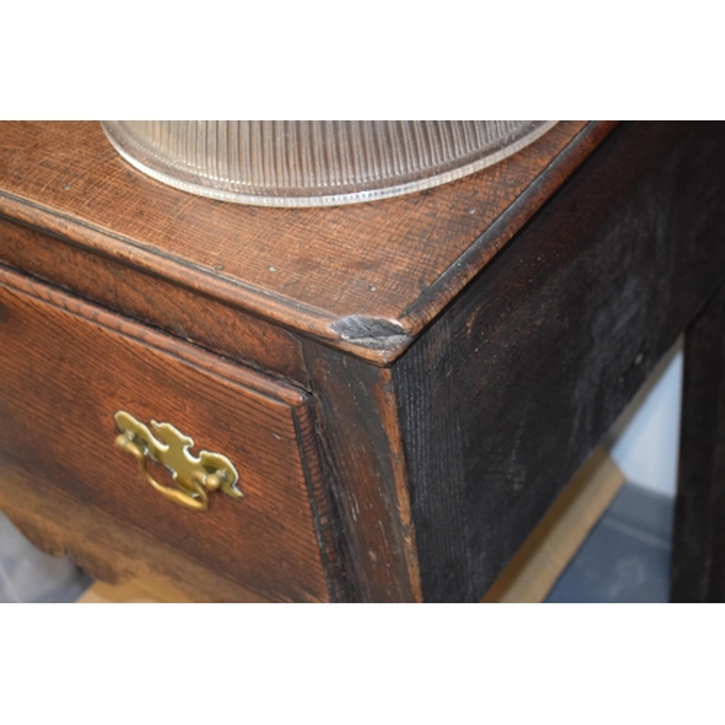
<question>Need depth of the ribbed metal dish near [316, 155] from the camera.
1: 64.7 inches 2: 41.5 inches 3: 26.7 inches 4: 100.7 inches</question>
<answer>2</answer>
<question>Find the distance between the brass drawer handle near [177, 463] and the camera.
1: 13.4 inches 2: 30.5 inches 3: 45.9 inches 4: 20.2 inches</question>
<answer>3</answer>
<question>For this image, determine the depth of the spot at pixel [115, 547].
1: 52.3 inches 2: 34.0 inches</question>
<answer>1</answer>
<question>Could you estimate how far the spot at pixel [19, 383] is from the camera?
1: 48.9 inches 2: 34.2 inches 3: 23.9 inches</question>
<answer>1</answer>
